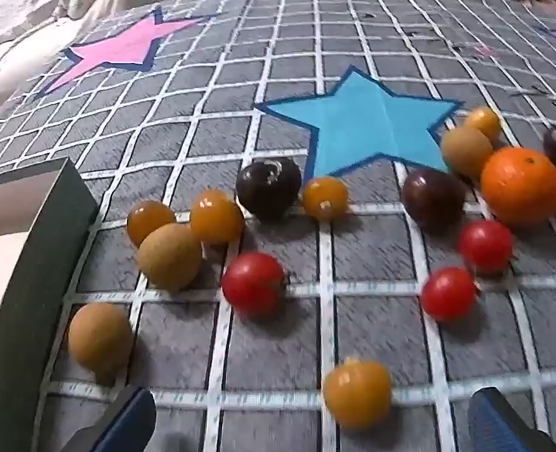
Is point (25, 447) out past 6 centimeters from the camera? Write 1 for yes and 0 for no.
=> 1
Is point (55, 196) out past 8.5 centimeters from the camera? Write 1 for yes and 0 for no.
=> 1
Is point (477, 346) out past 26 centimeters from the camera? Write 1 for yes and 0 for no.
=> 0
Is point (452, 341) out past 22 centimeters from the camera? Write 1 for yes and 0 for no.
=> 0
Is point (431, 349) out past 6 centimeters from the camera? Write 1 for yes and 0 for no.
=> 1
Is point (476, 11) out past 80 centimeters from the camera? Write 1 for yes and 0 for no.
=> 0
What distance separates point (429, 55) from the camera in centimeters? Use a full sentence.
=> Looking through the camera, point (429, 55) is about 27.5 centimeters away.
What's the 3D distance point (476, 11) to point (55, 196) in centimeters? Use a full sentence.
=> Point (476, 11) and point (55, 196) sit about 49.1 centimeters from each other.
